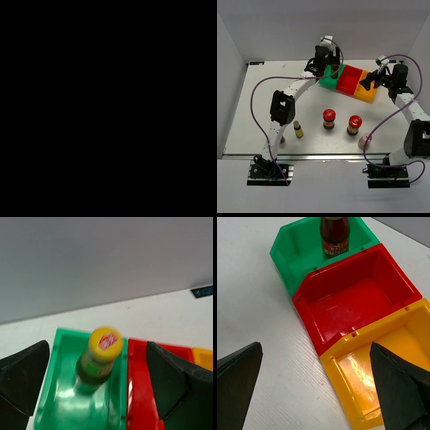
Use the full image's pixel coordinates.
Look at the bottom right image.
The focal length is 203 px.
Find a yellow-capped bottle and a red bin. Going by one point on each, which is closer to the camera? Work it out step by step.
Yellow-capped bottle: pixel (334, 228), depth ≈ 31.5 cm
Red bin: pixel (365, 291), depth ≈ 39.5 cm
Compare the depths: 31.5 < 39.5
Closer to the camera: yellow-capped bottle
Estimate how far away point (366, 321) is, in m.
0.291
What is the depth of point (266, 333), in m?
0.377
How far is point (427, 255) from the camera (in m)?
0.423
